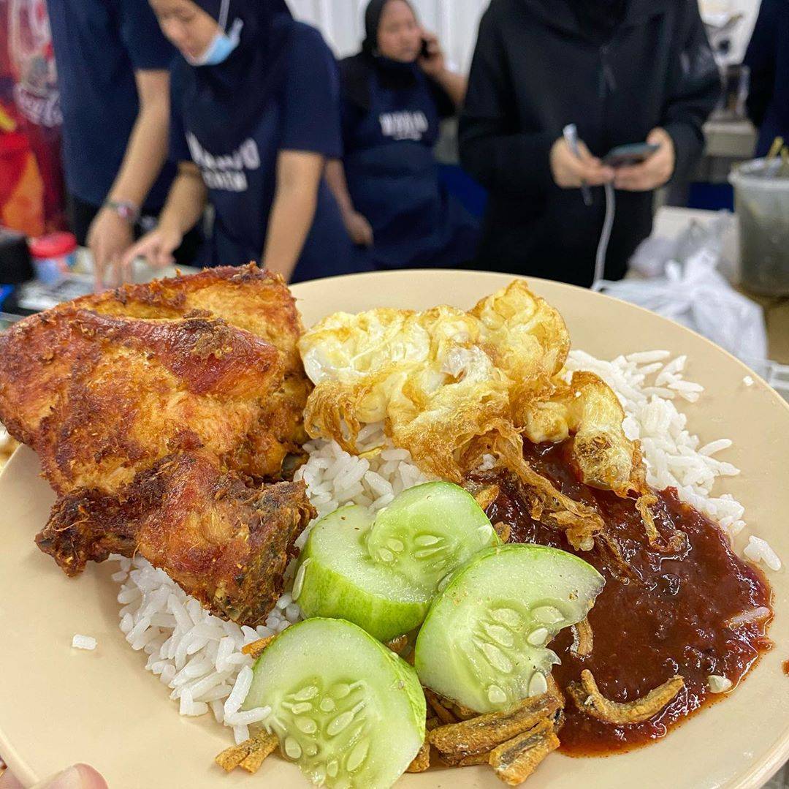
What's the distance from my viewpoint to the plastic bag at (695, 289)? Roughly 1559 mm.
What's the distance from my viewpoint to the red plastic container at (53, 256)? Roughly 1940 mm.
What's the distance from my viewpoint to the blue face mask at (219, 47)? Roughly 1750 mm.
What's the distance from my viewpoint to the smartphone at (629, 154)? Roughly 1732 mm.
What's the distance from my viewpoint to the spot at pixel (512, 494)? Roughly 1096 mm.
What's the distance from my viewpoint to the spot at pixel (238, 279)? Roughly 1183 mm.
